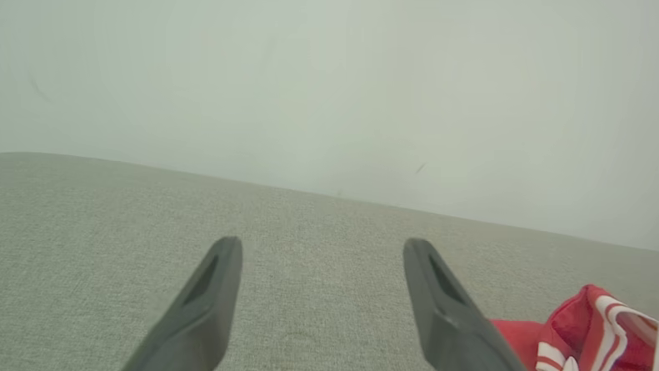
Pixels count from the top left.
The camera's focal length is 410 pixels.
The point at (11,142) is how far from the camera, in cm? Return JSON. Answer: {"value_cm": 59.8}
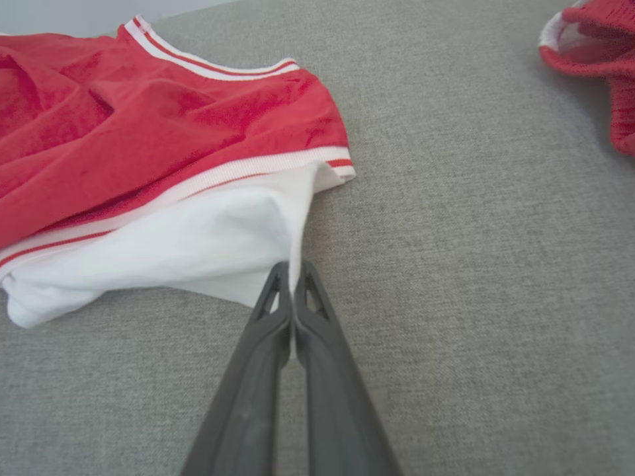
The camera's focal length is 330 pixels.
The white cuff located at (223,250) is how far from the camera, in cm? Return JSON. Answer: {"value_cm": 12.2}
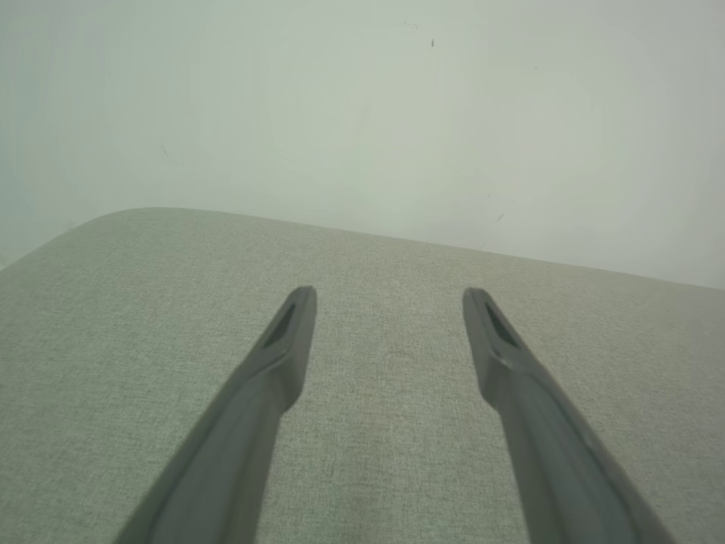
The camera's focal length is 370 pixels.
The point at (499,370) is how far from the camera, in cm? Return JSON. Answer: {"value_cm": 7.7}
